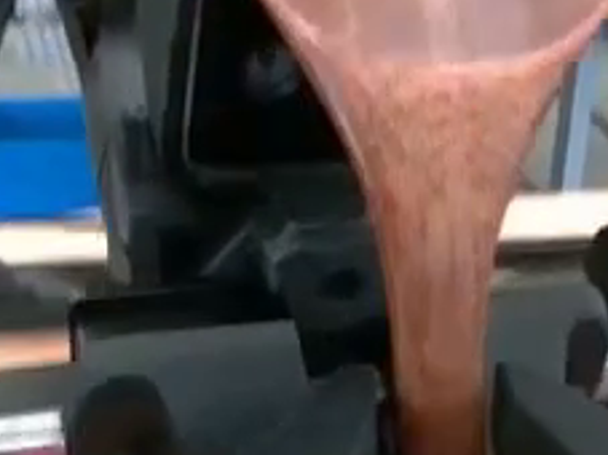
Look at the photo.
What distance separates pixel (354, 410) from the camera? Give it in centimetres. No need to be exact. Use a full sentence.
The distance between the lens and pixel (354, 410) is 9 centimetres.
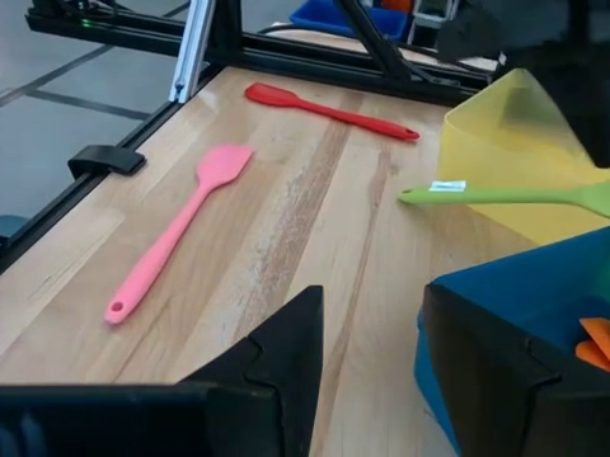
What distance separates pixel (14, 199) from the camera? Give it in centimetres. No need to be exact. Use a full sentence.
The distance between the lens and pixel (14, 199) is 161 centimetres.
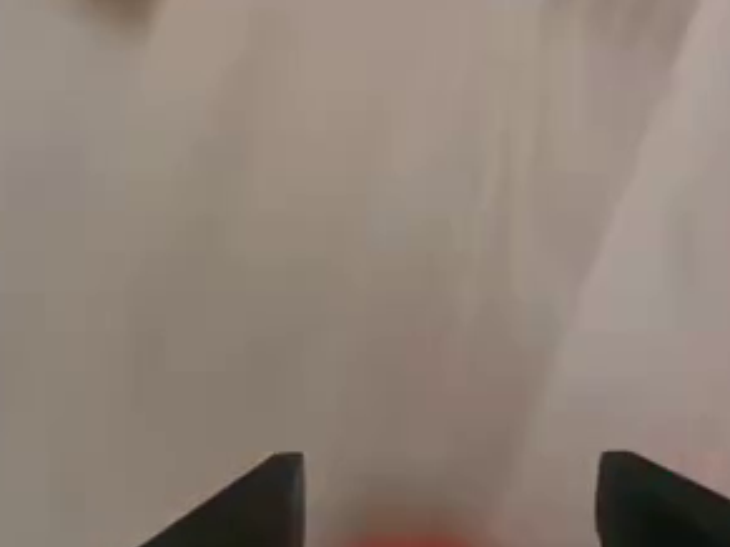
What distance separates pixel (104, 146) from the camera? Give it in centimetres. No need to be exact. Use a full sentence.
The distance between the lens and pixel (104, 146) is 16 centimetres.
